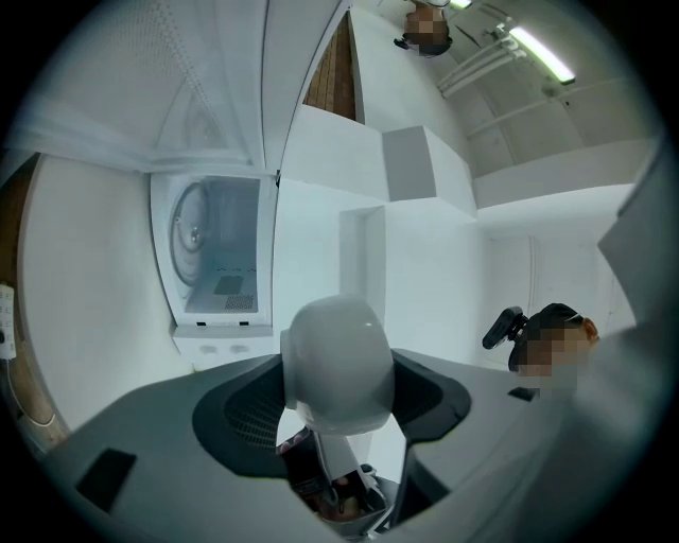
Prompt: distance from the point at (371,137) to the point at (379,308)? (in mm)
Response: Around 801mm.

Prompt: Give the depth of the point at (379,308) relative to the camera. (in mm)
Response: Estimated at 704mm.

Prompt: What's the distance from my viewpoint to the point at (371,137)? (in mm)
Response: 611mm from the camera.

